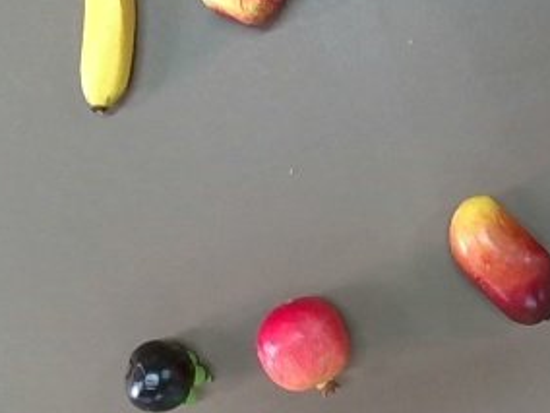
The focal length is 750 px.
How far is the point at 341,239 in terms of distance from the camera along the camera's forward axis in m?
0.660

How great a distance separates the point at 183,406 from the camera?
2.326 ft

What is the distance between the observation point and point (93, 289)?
27.66 inches

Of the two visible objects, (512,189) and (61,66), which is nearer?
(512,189)

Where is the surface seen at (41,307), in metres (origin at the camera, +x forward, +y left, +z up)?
(0.713, 0.209, -0.093)

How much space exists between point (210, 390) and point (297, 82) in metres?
0.292

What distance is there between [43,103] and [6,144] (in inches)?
1.95

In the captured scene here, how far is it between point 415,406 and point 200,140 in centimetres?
30.7

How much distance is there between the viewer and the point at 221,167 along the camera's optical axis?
66.6 centimetres

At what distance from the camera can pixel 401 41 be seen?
2.053 ft

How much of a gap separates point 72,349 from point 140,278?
0.317ft

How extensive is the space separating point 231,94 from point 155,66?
0.067 meters

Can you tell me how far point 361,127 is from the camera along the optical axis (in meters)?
0.642

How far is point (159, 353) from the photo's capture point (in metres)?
0.660

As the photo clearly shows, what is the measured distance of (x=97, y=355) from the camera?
28.06 inches

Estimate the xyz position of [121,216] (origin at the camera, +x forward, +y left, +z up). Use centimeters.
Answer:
(68.7, 13.2, -1.0)

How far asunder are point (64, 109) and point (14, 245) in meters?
0.131

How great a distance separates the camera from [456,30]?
61.7 centimetres

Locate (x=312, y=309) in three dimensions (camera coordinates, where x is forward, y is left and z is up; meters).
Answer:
(0.635, -0.033, -0.087)
